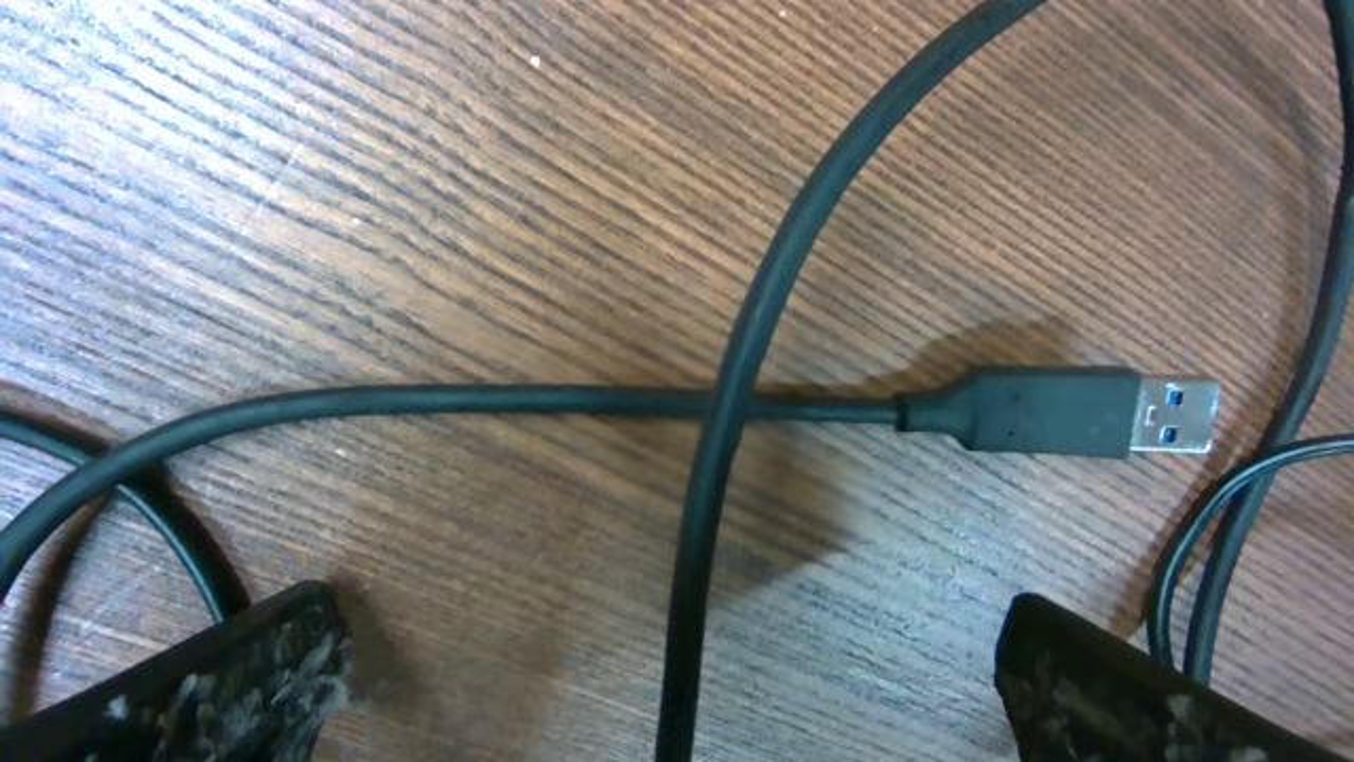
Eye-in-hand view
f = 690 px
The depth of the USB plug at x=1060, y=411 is 4.3 inches.
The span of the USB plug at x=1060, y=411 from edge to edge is 0.5 inches.
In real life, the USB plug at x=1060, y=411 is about 2.0 inches long.
